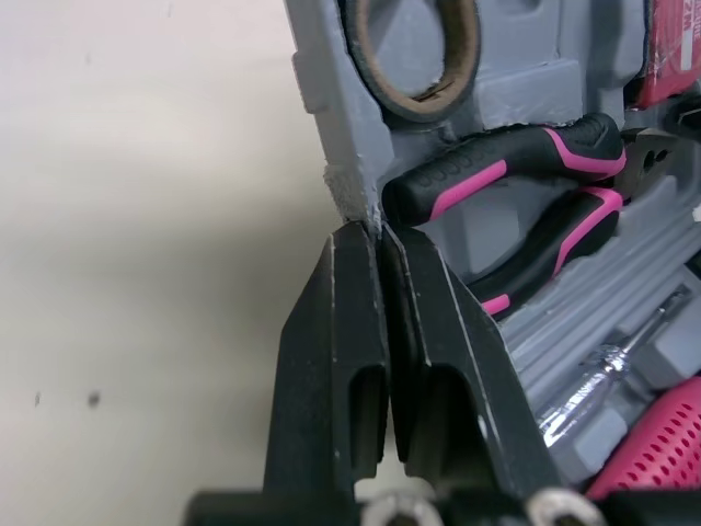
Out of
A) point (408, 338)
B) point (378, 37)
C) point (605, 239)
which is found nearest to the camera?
point (408, 338)

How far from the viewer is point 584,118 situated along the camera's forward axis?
0.128 meters

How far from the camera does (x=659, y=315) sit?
0.151 meters

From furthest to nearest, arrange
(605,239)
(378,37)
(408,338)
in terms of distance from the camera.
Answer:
(605,239)
(378,37)
(408,338)

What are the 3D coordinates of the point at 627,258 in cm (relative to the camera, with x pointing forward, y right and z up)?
(14.8, 9.7, 0.1)

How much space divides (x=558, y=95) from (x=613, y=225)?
46 mm

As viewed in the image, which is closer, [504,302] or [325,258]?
[325,258]

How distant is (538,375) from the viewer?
0.406ft

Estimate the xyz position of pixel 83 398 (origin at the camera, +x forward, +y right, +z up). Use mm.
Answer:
(125, -78, -40)

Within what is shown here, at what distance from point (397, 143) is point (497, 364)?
0.053 meters

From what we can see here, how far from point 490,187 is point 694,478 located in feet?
0.354

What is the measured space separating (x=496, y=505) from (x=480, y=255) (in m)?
0.075

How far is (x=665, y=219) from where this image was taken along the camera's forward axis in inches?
6.26

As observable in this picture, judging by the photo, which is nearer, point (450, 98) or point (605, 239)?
point (450, 98)

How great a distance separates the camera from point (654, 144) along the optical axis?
144 mm

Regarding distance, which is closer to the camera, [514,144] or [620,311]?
[514,144]

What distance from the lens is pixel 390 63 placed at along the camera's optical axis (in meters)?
0.091

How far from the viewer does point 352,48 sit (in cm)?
7.9

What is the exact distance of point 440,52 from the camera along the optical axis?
99 millimetres

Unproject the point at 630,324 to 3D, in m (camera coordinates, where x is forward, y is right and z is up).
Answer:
(0.144, 0.095, -0.022)

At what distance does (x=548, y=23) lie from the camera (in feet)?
0.384

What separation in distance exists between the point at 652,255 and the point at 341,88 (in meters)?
0.138
